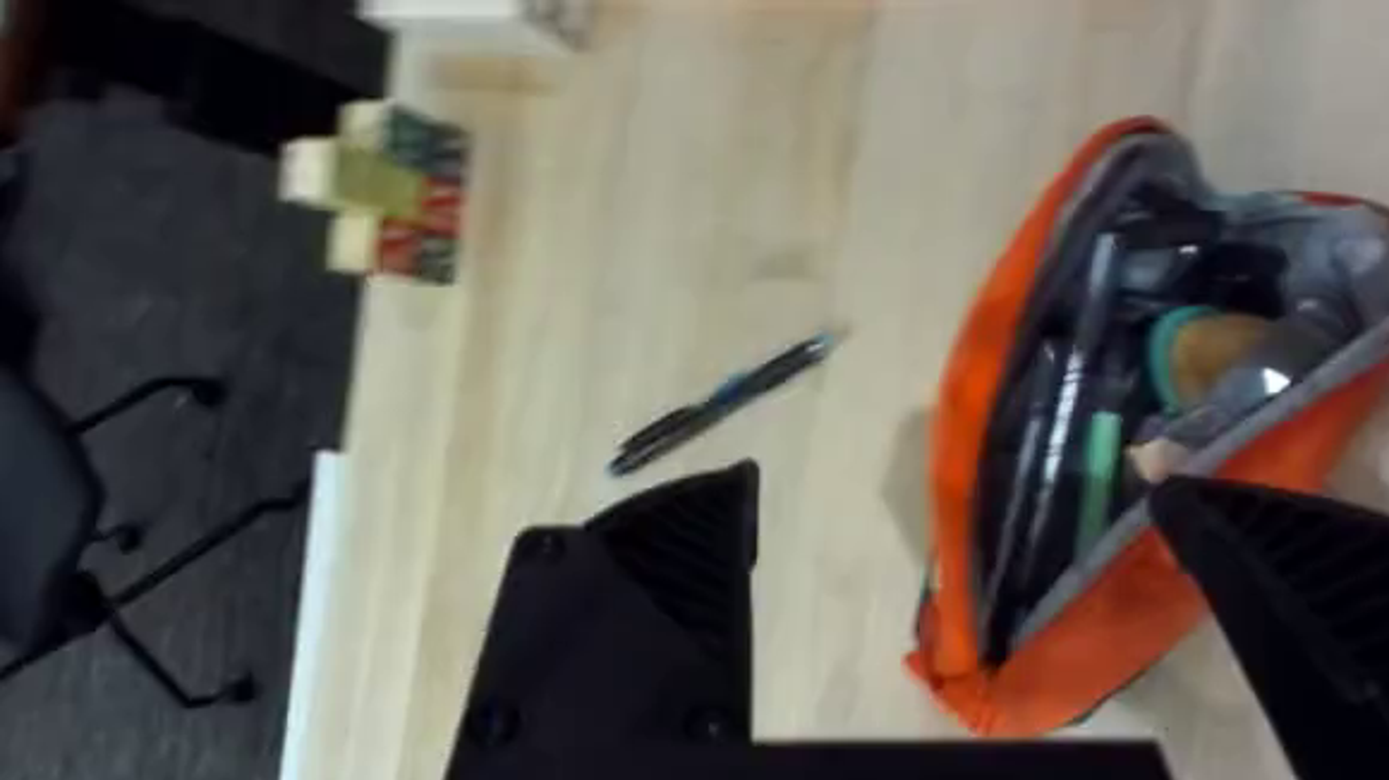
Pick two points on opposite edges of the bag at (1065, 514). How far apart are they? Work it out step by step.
Real span ≈ 20.5 cm
Edges: (941, 700), (1280, 193)
Apparent span = √((1280 - 941)² + (700 - 193)²) = 610 px
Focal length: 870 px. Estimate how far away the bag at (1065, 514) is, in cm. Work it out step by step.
Depth = focal length · real span / apparent span = 870 · 20.5 / 610 = 29.2 cm
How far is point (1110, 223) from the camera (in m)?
0.312
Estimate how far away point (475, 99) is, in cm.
50.6
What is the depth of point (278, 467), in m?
1.914
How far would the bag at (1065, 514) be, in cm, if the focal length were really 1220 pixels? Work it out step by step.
Depth = focal length · real span / apparent span = 1220 · 20.5 / 610 = 41.0 cm
